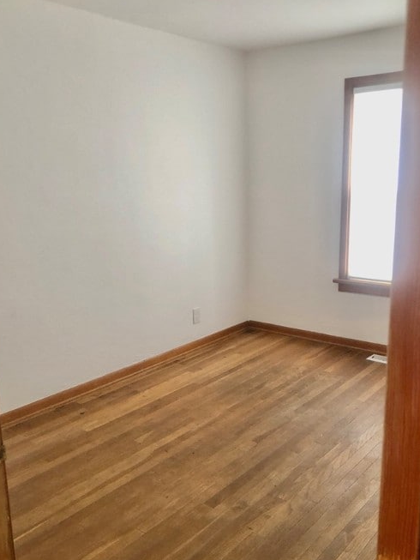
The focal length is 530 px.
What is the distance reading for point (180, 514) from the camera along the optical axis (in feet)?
7.22

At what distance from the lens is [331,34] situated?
3828 mm

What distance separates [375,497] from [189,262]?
2341 mm

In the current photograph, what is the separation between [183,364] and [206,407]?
0.79 meters

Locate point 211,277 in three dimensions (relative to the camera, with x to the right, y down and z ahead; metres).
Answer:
(0.01, -0.02, 4.40)

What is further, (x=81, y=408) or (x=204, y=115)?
(x=204, y=115)

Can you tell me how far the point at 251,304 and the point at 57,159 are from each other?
7.65 ft

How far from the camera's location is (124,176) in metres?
3.54

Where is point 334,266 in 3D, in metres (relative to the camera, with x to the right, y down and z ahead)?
(1.01, -0.11, 4.26)

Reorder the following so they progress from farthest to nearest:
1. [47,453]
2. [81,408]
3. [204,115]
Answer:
[204,115] > [81,408] > [47,453]

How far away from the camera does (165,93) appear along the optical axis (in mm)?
3759

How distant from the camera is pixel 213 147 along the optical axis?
4.23 meters

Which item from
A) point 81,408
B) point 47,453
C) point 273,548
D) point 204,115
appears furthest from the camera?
point 204,115

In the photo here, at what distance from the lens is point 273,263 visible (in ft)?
15.1

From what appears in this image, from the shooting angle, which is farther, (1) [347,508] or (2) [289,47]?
(2) [289,47]

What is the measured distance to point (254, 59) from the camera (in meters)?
4.40

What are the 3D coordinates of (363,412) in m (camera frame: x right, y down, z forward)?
(0.92, 0.79, 3.11)

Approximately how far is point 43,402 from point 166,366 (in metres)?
1.02

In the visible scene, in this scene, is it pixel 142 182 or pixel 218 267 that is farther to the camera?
pixel 218 267

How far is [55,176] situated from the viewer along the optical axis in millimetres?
3136

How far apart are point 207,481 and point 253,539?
444 millimetres

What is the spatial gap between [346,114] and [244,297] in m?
1.78

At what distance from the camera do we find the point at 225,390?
347 centimetres
